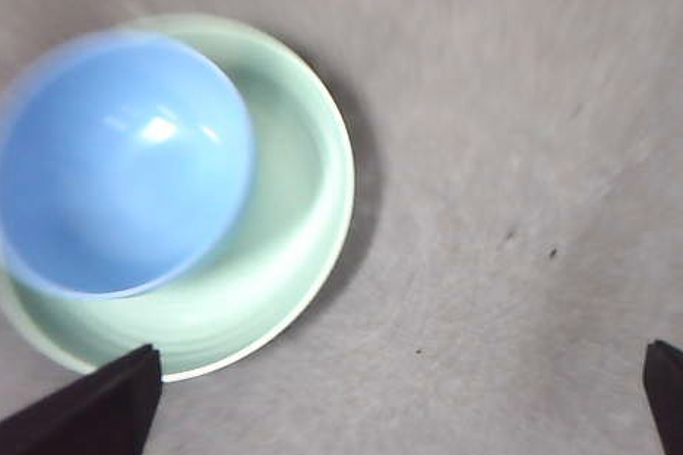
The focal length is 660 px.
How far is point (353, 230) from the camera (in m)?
0.36
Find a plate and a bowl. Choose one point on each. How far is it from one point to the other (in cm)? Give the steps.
Plate: pixel (239, 299), depth: about 34.9 cm
Bowl: pixel (116, 167), depth: about 36.4 cm
Offset in the image plane: about 10.0 cm
Depth offset = 36.4 - 34.9 = 1.5 cm
Total distance = sqrt(offset in the image plane^2 + depth offset^2) = sqrt(10.0^2 + 1.5^2) = 10.1 cm
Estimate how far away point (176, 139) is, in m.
0.36
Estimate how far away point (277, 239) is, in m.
0.36
